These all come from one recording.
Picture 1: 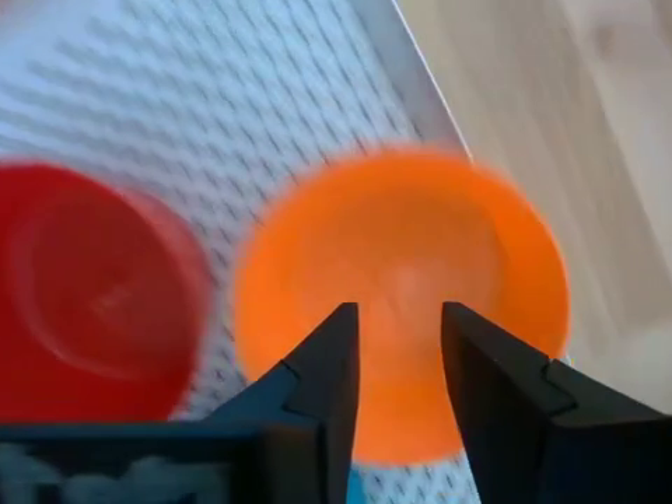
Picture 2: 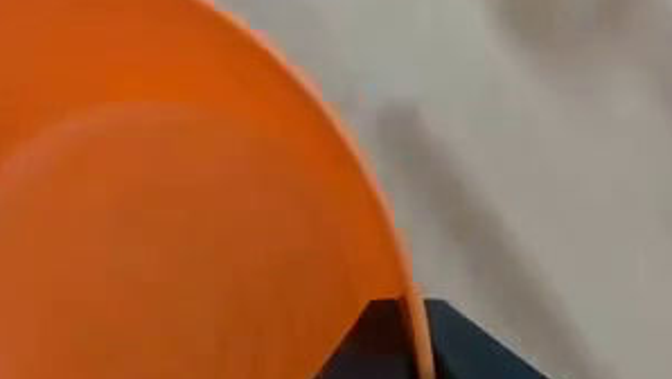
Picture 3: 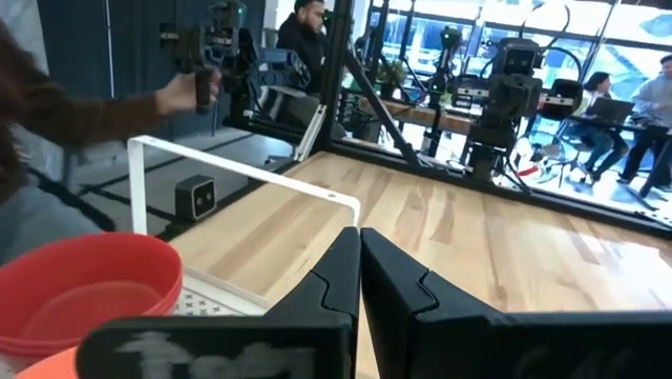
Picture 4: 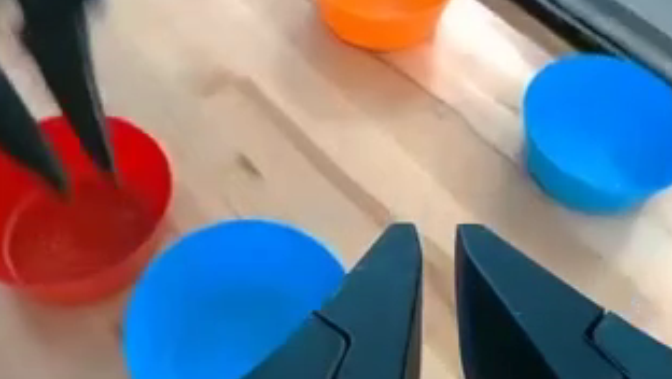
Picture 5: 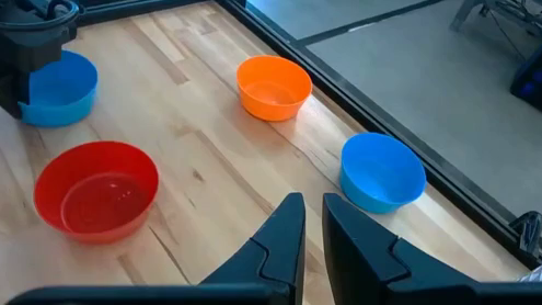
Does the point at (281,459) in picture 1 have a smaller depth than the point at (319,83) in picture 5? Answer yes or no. Yes.
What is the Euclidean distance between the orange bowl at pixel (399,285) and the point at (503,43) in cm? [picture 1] Roughly 10.8 centimeters.
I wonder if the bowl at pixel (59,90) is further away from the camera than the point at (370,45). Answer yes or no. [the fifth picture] No.
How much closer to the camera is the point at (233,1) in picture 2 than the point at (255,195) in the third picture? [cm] 24.9 centimeters.
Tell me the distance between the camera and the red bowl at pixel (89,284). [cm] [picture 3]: Roughly 28.9 centimeters.
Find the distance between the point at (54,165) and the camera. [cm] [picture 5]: Roughly 39.2 centimeters.
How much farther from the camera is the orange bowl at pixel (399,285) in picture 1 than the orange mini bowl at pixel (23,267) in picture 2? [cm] 5.2 centimeters.
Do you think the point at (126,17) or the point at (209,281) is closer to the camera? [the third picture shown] The point at (209,281).
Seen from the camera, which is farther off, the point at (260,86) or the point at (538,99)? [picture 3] The point at (260,86).
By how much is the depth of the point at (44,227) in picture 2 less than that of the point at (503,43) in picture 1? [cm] 3.4 centimeters.
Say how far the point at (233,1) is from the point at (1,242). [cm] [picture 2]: Roughly 17.3 centimeters.
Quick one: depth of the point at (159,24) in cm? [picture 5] Roughly 67.0 centimeters.
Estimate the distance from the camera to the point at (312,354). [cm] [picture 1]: Roughly 7.8 centimeters.
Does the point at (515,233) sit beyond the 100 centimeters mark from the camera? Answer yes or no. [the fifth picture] No.
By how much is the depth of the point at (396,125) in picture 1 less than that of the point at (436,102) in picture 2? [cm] 9.4 centimeters.
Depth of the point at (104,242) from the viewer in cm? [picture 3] Roughly 28.5 centimeters.
